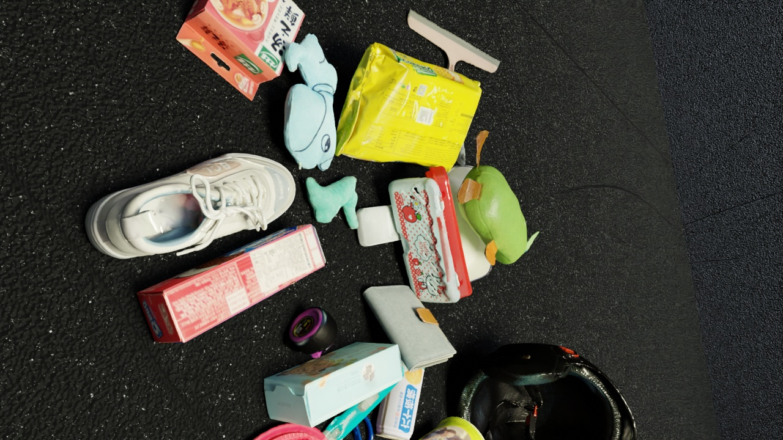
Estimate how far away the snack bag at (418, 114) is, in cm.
81.6
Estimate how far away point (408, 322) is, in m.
0.786
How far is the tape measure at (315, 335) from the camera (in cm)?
68.6
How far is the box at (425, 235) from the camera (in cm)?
84.1
